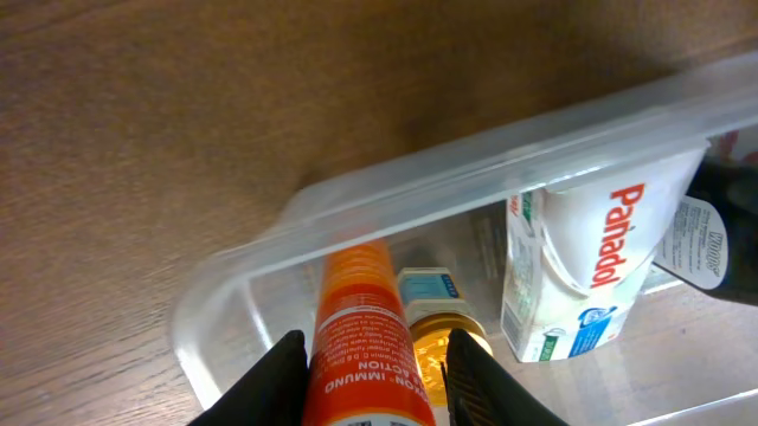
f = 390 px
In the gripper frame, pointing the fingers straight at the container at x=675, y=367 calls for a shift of 18.2 cm right and 11.5 cm down.
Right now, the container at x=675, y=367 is 23.6 cm from the gripper tips.
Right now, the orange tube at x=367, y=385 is 2.5 cm from the gripper tips.
